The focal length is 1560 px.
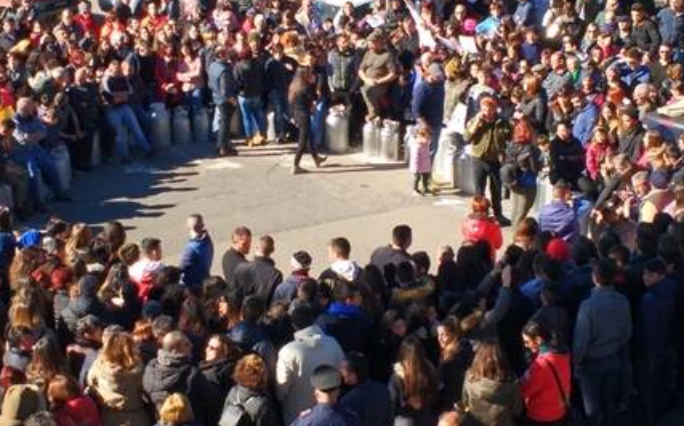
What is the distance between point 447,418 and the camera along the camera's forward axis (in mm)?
9611

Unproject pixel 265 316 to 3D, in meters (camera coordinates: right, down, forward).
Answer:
(-0.57, 0.76, 11.54)

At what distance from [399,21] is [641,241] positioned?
10.1 m

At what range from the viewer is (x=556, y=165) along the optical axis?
1692cm

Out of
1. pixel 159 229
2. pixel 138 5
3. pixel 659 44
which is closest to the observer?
pixel 159 229

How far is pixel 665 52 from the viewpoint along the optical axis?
19413mm

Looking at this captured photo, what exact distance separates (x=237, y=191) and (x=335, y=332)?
7873 mm

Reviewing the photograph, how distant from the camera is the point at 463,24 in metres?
22.9

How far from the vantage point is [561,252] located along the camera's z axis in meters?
13.1

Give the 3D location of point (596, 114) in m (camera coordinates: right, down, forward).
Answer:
(2.85, -1.10, 17.54)

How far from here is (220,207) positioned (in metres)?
18.6

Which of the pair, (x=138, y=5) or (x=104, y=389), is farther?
(x=138, y=5)

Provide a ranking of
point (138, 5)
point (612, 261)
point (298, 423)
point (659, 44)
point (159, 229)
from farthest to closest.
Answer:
point (138, 5), point (659, 44), point (159, 229), point (612, 261), point (298, 423)

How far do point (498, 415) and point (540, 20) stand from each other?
14289mm

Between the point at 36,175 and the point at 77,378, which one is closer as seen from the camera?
the point at 77,378

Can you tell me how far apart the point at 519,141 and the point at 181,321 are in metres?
6.76

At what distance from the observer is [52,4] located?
26059 millimetres

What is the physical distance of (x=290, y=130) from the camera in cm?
2073

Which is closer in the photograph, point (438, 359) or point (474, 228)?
point (438, 359)

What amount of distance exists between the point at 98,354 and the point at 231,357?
95 cm

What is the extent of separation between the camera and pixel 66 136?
749 inches

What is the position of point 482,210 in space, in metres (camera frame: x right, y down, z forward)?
(1.28, -0.02, 14.26)

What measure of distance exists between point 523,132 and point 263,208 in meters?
3.33
